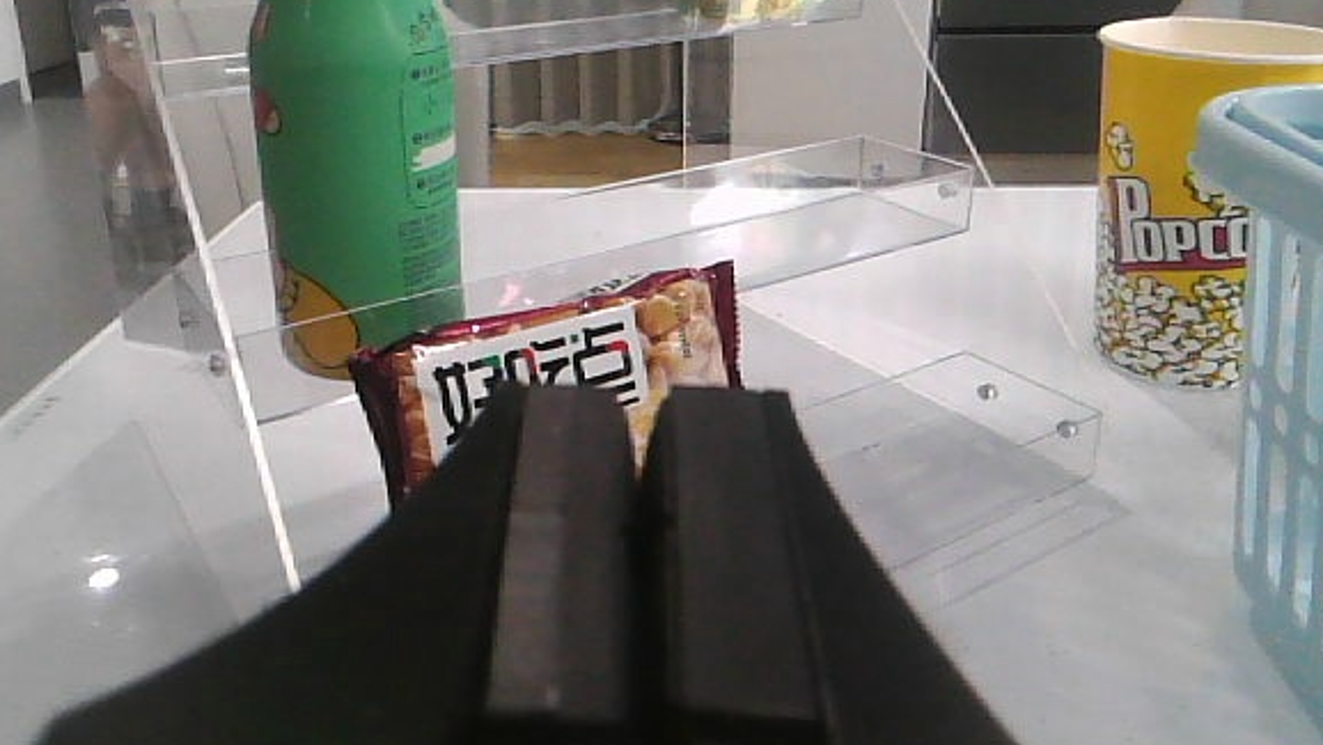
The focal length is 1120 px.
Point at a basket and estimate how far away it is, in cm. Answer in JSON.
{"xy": [1305, 377], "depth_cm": 35.1}
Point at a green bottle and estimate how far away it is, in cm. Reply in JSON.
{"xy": [356, 102], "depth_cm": 35.9}
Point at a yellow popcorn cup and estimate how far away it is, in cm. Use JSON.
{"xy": [1198, 202], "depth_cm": 54.9}
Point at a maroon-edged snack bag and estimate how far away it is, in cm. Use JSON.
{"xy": [569, 361], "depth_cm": 37.1}
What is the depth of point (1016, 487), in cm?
50.3
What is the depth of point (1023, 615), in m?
0.419
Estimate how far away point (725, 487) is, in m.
0.095
